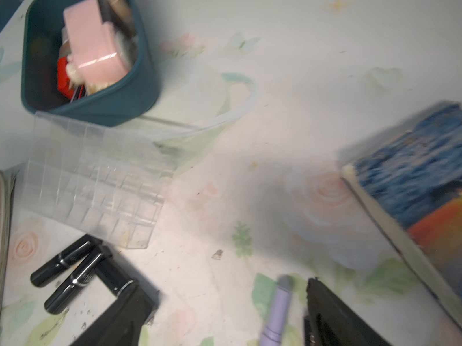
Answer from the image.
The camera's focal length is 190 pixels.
How far must the fingertips go to be at the blue book at (435, 185) (cm)?
22.8
Figure out the distance from the fingertips to the teal tray at (120, 101). Use cm.
24.4
To reach the lavender lipstick at (276, 311), how far do I go left or right, up or down, forward or back (cm)?
5.3 right, then 10.4 down, then 5.3 forward
